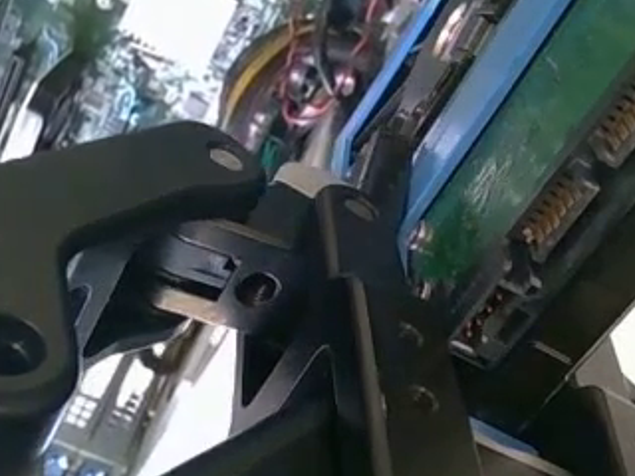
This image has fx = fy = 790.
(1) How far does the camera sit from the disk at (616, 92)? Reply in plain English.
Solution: It's about 3.6 inches away.
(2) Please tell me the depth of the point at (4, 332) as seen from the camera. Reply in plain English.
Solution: I'd say 2.9 inches.
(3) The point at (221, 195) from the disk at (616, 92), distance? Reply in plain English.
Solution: approx 2.1 inches
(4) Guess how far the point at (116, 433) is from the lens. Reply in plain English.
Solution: About 17.4 inches.
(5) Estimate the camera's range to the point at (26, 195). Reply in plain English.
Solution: Its depth is about 3.5 inches.
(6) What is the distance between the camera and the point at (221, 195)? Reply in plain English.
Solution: Close to 4.2 inches.
